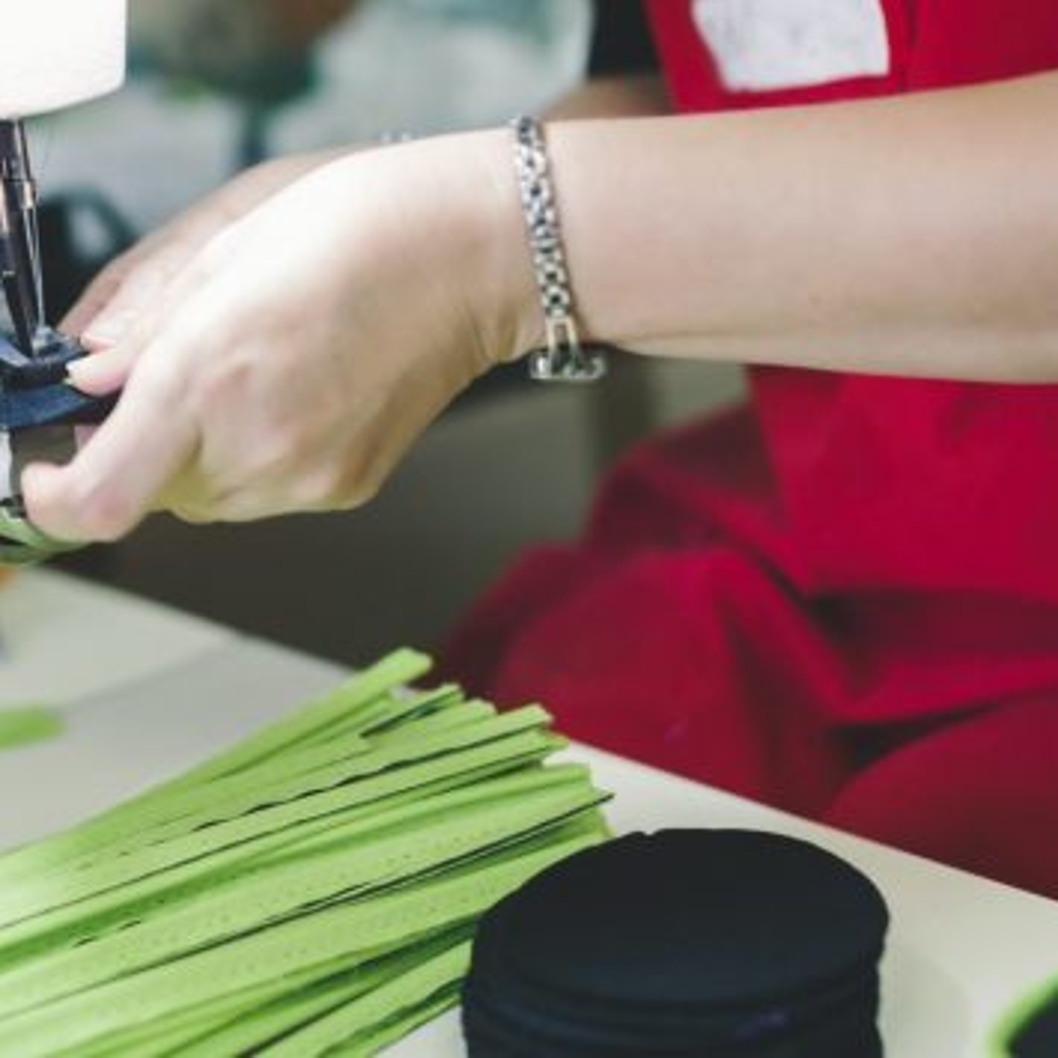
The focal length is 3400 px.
Prompt: Give me the direct distance from the metal needle bar @ 13,222 to the silver wristwatch @ 549,266. Report lengths in mm.
Response: 131 mm

Prompt: What's the depth to the silver wristwatch @ 549,266, in mm?
Response: 804 mm

